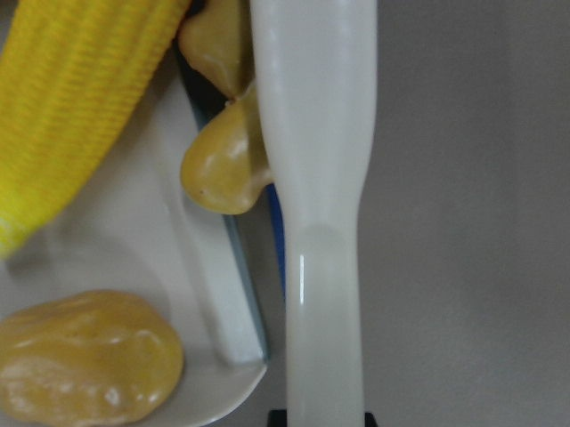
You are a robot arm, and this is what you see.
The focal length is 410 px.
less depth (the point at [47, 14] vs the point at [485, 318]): the point at [47, 14]
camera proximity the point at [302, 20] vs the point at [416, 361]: the point at [302, 20]
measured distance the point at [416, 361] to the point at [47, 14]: 23.3 cm
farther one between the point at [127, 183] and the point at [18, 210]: the point at [127, 183]
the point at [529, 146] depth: 19.3 cm
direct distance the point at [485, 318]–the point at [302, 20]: 18.4 cm
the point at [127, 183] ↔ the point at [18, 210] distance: 4.8 cm
